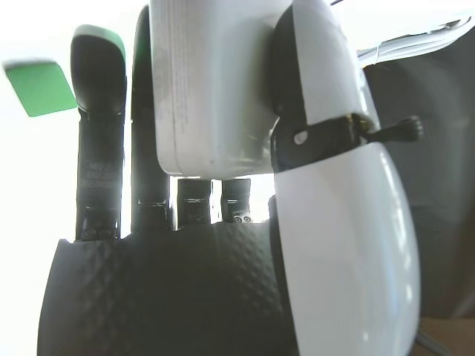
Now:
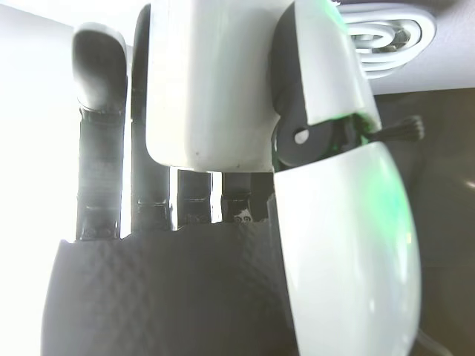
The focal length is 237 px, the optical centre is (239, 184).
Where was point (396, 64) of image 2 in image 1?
[451, 39]
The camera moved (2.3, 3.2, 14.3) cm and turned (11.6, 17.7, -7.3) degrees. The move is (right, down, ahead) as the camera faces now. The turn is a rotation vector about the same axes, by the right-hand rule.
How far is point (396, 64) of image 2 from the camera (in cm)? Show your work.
Match in image 1: (451, 39)
Lens distortion: too large to triangulate
Depth by eye ≈ 22.0 cm
